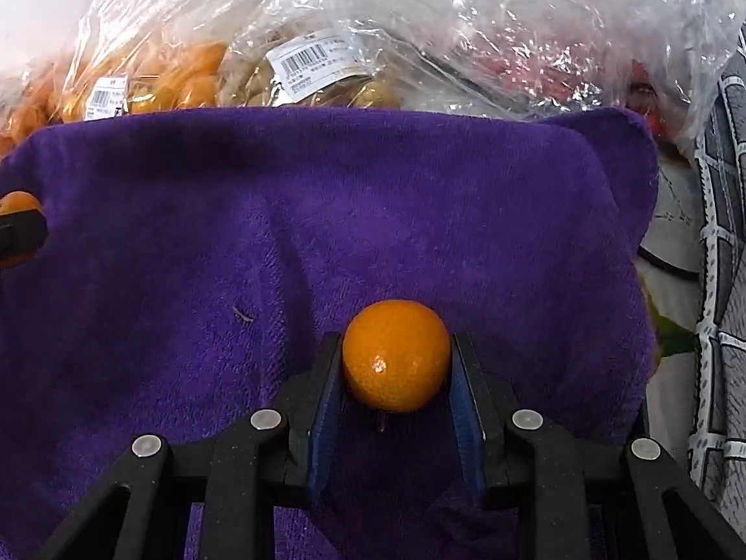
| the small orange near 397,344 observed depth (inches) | 4.1 |
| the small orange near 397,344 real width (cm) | 3.0 |
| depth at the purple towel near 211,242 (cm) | 15.8 |
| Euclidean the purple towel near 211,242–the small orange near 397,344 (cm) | 10.0 |
